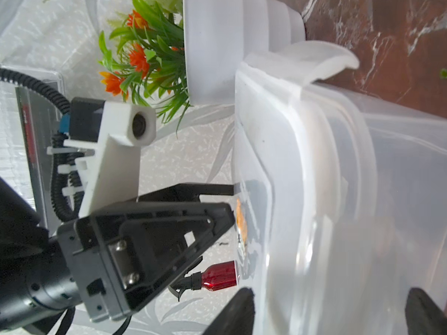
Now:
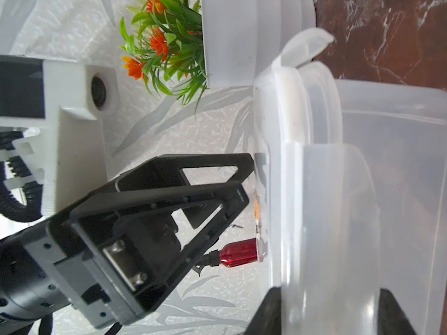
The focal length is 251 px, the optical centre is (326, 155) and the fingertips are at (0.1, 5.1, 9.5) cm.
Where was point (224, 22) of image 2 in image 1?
[208, 41]
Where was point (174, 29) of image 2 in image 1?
[155, 45]
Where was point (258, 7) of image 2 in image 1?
[244, 27]
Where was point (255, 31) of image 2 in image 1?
[241, 51]
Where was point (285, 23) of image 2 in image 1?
[273, 43]
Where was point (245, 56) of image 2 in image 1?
[230, 75]
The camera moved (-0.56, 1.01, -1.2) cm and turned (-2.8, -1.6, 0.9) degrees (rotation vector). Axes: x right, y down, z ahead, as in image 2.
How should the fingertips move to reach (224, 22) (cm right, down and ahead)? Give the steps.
In image 1: (208, 41)
Lens distortion: small
Corrected for the turn = (208, 41) rotated by (2.8, 1.6, -0.9) degrees = (212, 29)
Disparity in x = 212 - 224 = -12 px
Pixels from centre = 212 - 326 = -114 px
Depth = (focal length · move right - pixels from centre · move ahead) / disparity = (251 · (-0.56) - (-114) · (-1.2)) / (-12) = (-140.56 - 136.8) / (-12) = -277.36 / (-12) = 23.1 cm
Right of the camera ≈ -9.4 cm
Down from the camera ≈ -11.4 cm
From the fingertips = (right, down, depth) - fingertips = (-9.4, -11.4, 23.1) - (0.1, 5.1, 9.5) = (-9.5, -16.5, 13.6) cm
Would the fingertips close on that exact spot? no
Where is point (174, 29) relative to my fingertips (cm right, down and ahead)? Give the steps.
In image 1: (155, 45)
Lens distortion: small, but non-square pixels can throw off triangulation
Estimated depth ≈ 24.1 cm
Right of the camera ≈ -14.6 cm
Down from the camera ≈ -11.3 cm
From the fingertips = (right, down, depth) - fingertips = (-14.6, -11.3, 24.1) - (0.1, 5.1, 9.5) = (-14.7, -16.4, 14.6) cm
Would the fingertips close on that exact spot? no
